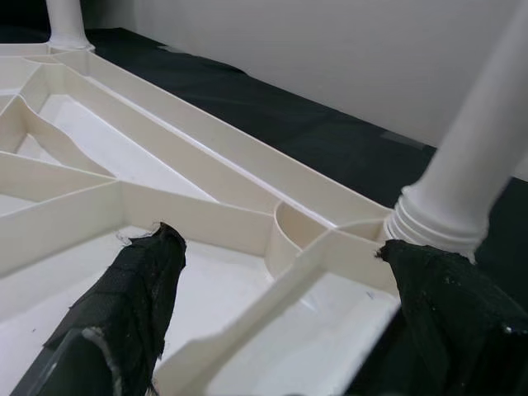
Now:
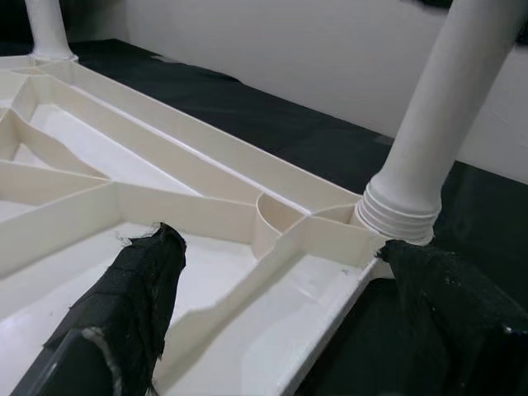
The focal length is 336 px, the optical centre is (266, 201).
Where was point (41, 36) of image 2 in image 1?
[58, 24]
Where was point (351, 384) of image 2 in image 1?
out of view
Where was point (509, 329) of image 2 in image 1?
on the gripper
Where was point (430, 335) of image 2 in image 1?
on the gripper
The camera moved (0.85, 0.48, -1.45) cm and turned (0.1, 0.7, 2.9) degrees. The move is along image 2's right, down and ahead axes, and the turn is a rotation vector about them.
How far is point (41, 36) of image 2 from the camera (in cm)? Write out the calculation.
Match in image 1: (58, 24)
Lens distortion: small
Without the rotation = (58, 24) rotated by (-0.1, -0.7, -2.9) degrees = (44, 34)
Shift in x = 44 − 41 = 3 px, too small to triangulate
Estimated depth ≈ 41.0 cm
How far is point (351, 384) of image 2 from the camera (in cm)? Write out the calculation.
Match in image 1: out of view, so can't triangulate
Estimated depth ≈ 14.7 cm
